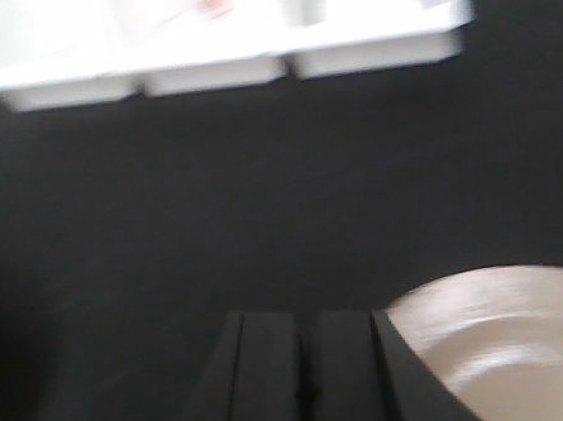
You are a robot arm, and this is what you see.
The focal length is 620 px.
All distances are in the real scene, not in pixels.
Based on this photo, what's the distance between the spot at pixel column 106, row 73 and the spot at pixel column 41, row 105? Close to 12.5 centimeters.
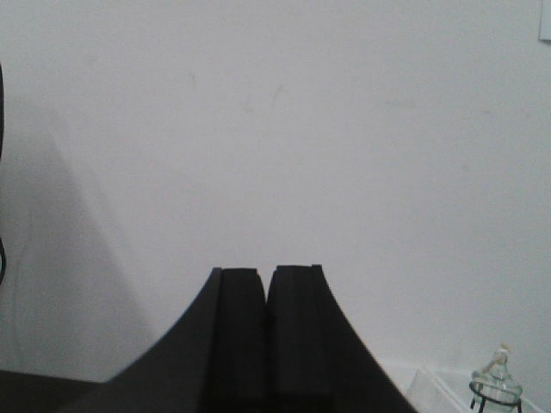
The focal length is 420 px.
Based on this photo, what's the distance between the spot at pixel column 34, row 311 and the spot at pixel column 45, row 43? Close to 51.5 centimeters.
